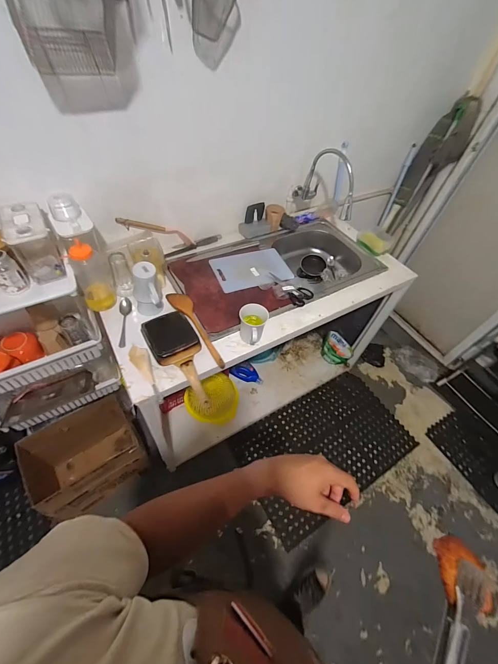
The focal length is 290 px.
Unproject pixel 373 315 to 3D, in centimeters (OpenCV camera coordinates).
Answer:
(62.4, -8.6, 146.1)

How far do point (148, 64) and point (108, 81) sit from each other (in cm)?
11.4

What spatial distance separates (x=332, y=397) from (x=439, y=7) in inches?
67.73

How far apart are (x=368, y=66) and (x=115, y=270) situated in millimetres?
1232

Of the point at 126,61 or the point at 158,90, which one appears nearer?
the point at 126,61

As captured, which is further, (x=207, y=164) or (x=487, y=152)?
(x=487, y=152)

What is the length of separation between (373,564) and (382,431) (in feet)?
1.970

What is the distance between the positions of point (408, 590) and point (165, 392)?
1266mm

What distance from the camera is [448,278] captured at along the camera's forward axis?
169.8 cm

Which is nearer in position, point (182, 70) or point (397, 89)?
point (182, 70)

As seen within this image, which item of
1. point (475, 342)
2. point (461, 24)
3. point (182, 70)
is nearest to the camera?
point (182, 70)

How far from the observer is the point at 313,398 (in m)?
1.676

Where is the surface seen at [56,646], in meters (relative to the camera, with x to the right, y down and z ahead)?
(-0.108, 0.176, 0.163)

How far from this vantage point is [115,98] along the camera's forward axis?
71.8cm

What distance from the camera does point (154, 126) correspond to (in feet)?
2.714

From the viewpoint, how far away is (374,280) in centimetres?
114.9

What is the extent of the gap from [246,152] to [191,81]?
305mm

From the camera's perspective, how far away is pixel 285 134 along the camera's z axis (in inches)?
42.90

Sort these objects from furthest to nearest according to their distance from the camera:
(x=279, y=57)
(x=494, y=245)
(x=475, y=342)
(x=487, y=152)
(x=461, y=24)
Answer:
1. (x=475, y=342)
2. (x=494, y=245)
3. (x=487, y=152)
4. (x=461, y=24)
5. (x=279, y=57)

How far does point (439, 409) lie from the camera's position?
171.0 cm

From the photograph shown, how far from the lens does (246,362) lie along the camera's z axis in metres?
1.638

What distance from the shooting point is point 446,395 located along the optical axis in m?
1.770

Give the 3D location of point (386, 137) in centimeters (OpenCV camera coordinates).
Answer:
(65.3, -93.3, 136.3)
